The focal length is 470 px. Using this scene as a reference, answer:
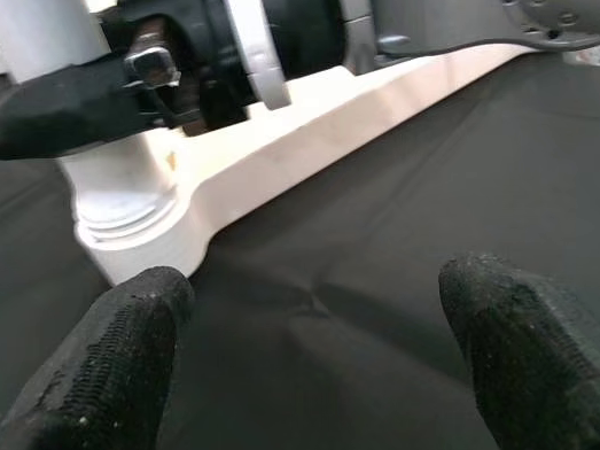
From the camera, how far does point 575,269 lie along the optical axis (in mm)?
211

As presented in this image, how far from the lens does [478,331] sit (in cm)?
8.3

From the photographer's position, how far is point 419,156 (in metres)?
0.291

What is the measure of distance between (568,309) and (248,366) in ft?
0.486

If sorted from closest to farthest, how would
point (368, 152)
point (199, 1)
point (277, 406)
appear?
point (199, 1) → point (277, 406) → point (368, 152)

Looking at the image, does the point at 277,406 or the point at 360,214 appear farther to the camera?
the point at 360,214

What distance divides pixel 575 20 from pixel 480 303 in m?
0.104

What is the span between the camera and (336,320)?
0.682 ft

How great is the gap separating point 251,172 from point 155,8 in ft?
0.423

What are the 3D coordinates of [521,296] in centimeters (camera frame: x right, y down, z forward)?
(3.6, 1.2, 7.7)

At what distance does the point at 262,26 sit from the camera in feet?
0.469

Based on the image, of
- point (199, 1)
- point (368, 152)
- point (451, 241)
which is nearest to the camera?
point (199, 1)

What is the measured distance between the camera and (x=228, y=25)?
0.476ft

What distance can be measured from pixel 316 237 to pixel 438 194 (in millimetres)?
73

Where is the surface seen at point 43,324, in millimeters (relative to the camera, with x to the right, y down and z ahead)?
(-129, 50, 229)

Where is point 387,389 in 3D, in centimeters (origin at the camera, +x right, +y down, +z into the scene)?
(3.3, 6.3, 18.0)

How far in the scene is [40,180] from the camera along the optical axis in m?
0.336

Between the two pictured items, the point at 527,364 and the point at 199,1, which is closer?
the point at 527,364

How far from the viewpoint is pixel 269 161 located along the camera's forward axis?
0.894ft

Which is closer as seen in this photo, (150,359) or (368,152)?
(150,359)

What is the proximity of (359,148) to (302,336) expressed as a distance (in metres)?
0.150

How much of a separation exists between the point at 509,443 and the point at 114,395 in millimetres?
61

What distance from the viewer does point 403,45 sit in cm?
15.2
